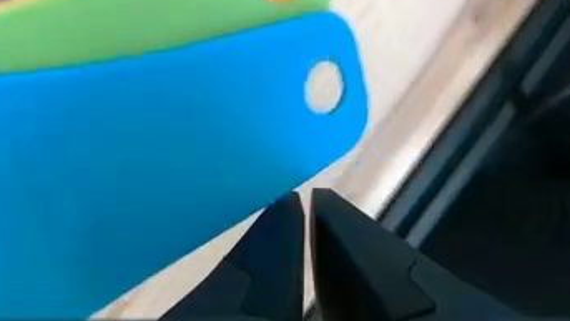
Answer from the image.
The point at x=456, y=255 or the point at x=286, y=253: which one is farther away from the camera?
point at x=456, y=255
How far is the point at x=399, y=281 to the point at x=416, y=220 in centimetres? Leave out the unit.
14.0
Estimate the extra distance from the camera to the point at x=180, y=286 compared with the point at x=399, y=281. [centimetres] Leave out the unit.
11.1
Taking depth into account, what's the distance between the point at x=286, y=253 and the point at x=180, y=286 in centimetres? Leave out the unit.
11.3
